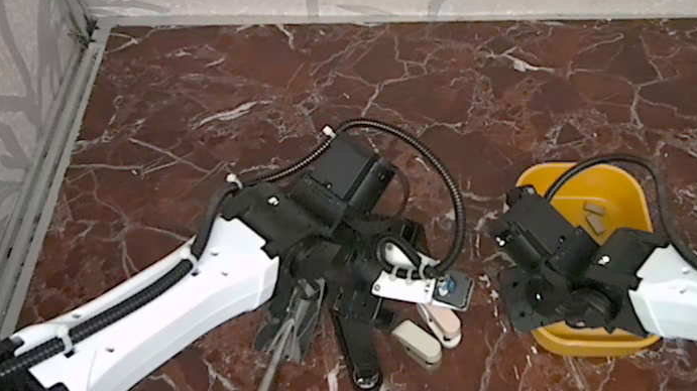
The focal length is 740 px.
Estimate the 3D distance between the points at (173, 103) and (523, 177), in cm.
54.2
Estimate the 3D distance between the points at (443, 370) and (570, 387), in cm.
14.9
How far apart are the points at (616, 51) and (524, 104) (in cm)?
19.6
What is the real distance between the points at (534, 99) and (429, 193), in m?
0.239
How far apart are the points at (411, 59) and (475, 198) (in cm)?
27.0
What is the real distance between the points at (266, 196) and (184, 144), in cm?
52.7
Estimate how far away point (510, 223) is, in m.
0.696
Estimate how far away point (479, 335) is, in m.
0.904
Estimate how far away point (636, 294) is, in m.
0.594
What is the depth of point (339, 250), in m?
0.632
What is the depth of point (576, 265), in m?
0.680
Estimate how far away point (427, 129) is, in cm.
110.3
